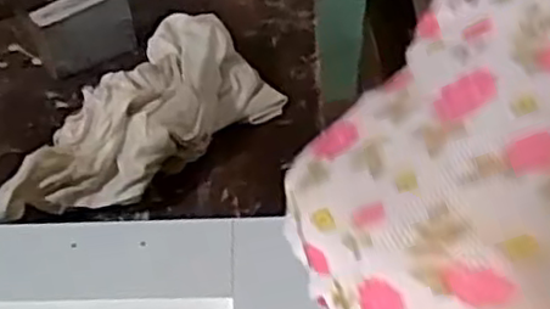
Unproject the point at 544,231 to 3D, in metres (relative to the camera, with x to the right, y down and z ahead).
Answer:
(0.046, 0.013, 0.138)

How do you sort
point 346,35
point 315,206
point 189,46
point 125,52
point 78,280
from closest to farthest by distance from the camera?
point 315,206, point 78,280, point 189,46, point 125,52, point 346,35

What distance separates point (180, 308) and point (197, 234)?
40 millimetres

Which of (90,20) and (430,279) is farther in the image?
(90,20)

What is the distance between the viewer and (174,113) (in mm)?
471

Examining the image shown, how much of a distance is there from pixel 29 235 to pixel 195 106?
0.16 metres

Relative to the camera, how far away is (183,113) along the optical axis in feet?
1.55

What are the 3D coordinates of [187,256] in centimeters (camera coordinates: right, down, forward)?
(-3.8, 4.5, 34.5)

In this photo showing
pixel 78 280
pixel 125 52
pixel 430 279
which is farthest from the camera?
pixel 125 52

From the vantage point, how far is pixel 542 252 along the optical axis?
0.14m

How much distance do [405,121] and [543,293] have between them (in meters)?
0.05

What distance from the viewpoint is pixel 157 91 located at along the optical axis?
1.570ft

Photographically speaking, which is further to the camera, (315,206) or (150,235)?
(150,235)

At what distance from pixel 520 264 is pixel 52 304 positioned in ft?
0.78

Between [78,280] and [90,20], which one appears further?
[90,20]

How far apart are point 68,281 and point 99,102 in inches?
6.49

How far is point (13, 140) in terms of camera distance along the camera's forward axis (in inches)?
20.41

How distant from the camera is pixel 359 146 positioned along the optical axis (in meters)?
0.17

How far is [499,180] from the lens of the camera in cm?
14.6

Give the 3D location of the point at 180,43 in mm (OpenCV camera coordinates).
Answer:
(-62, -73, 526)

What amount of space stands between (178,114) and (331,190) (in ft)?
1.02

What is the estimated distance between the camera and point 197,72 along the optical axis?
503mm

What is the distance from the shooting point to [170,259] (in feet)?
1.13
